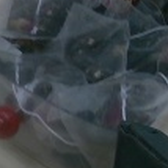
Along the viewing direction, how far away is pixel (13, 43)?
roughly 20.2cm
Is the distance from the camera to pixel (84, 104) greater than the distance to pixel (54, 7)?
no
Determine the distance from pixel (68, 120) to pixel (157, 120).
roughly 3.7cm
Please tell me the depth of pixel (0, 156) as seen from the camera.
roughly 19.0cm
Depth of pixel (157, 120) from the viewer?
roughly 15.6cm
What's the distance from my viewpoint to pixel (68, 120)?
roughly 15.4cm
So how far is pixel (0, 156) from pixel (13, 43)?
roughly 6.7cm
For this image, determine the depth of pixel (60, 151).
roughly 17.5cm
